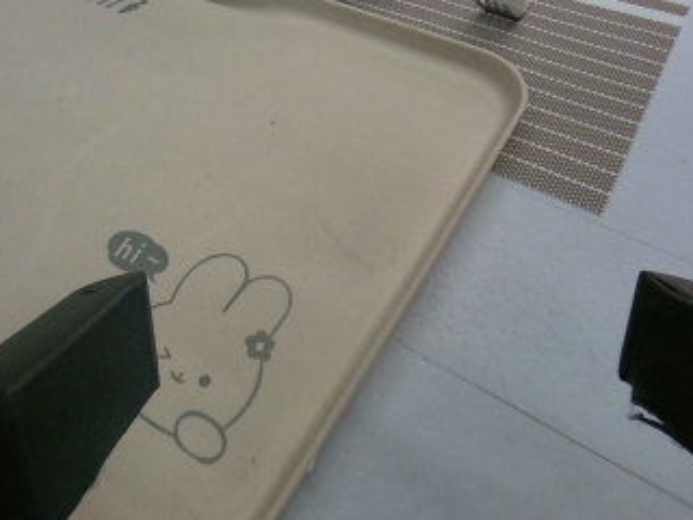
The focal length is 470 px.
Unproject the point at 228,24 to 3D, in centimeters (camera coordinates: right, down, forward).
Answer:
(-7.1, -14.2, 28.3)

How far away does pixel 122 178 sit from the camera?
8.88 inches

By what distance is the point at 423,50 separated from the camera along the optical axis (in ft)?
0.841

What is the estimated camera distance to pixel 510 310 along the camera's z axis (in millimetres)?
184

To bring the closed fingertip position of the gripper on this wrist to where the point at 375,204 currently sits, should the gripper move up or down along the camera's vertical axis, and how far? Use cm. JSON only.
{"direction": "up", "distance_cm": 3.3}

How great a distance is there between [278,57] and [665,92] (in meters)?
0.206

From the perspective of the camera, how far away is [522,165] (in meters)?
0.220

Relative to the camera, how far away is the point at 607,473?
0.154 m

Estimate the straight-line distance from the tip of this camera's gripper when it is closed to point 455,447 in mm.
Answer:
78

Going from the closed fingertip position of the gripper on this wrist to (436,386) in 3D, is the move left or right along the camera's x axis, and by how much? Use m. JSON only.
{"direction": "right", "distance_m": 0.025}

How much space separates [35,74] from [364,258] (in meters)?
0.229

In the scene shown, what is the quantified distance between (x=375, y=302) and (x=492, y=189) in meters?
0.079

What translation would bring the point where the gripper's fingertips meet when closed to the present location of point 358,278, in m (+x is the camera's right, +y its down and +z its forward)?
(-0.003, -0.001, 0.079)

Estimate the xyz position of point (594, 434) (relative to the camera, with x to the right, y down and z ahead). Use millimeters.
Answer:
(85, 60, 161)

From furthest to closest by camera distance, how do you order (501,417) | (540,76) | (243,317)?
(540,76) > (243,317) > (501,417)

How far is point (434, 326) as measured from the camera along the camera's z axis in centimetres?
18.2

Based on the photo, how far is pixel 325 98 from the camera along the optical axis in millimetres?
246

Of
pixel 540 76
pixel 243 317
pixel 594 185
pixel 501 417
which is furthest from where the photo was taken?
pixel 540 76

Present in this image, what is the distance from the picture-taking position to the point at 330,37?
27.1 centimetres

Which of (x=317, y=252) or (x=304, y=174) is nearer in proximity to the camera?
(x=317, y=252)

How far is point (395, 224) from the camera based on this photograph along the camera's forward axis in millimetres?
204

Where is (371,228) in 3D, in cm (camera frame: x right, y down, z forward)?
(1.1, -1.4, 20.4)

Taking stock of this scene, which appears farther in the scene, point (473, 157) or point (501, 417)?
point (473, 157)

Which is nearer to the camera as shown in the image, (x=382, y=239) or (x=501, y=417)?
(x=501, y=417)

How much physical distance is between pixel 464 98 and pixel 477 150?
0.117ft

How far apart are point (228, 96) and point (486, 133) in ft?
0.444

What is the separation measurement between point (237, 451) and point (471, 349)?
0.092m
